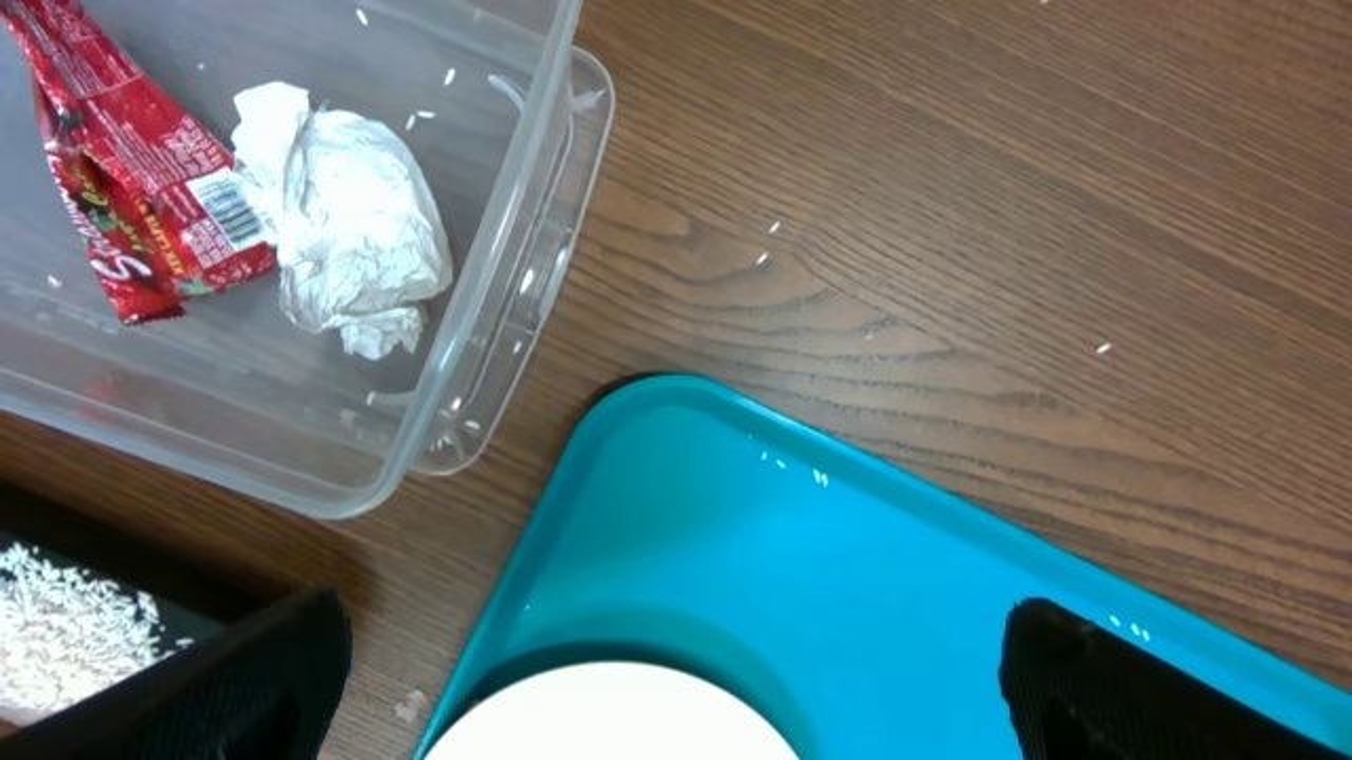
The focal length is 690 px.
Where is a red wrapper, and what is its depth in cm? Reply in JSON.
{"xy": [142, 167], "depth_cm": 24.0}
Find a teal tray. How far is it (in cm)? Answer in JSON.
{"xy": [740, 556], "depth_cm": 30.6}
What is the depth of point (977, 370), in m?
0.312
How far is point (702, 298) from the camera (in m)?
0.305
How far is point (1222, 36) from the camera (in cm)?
31.2
